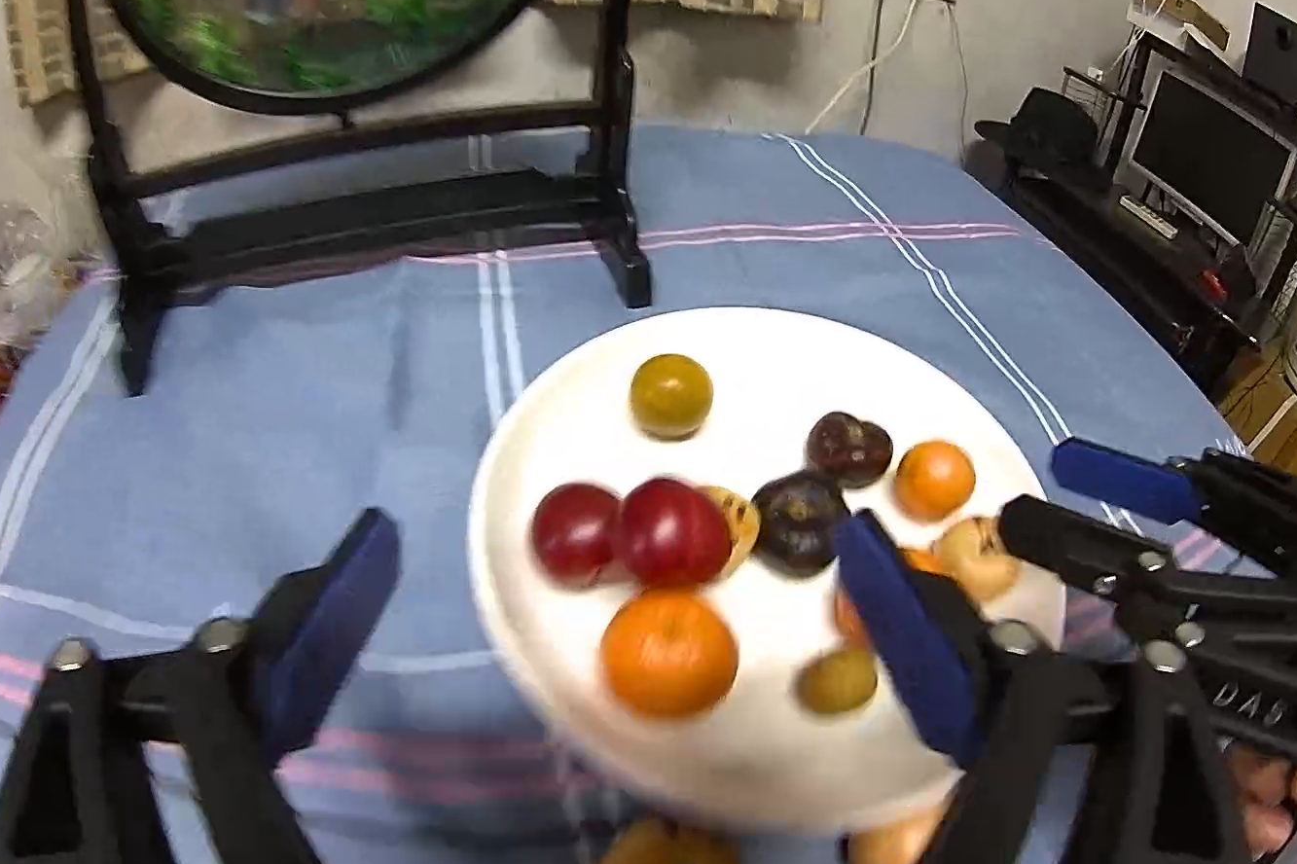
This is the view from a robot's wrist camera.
Would one of the red fruits be narrow enough to fit between fingers spread 7 centimeters apart? Yes or no?
yes
The red fruits is where the white plate at (578, 364) needs to go. Does it have to move closer to the camera or farther from the camera?
closer
Looking at the frame, which way is the white plate at (578, 364) from the red fruits, up or down?
up
